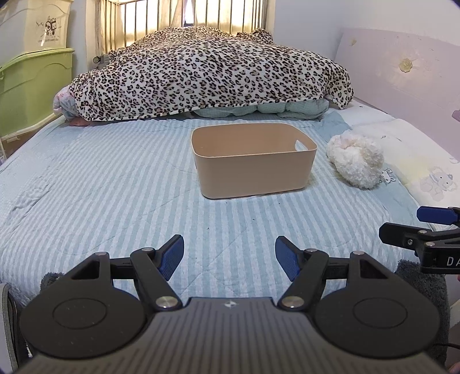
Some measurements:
Operator: Does the tan rounded plastic bin at 253,175 measure wider than 20 cm across?
Robot: Yes
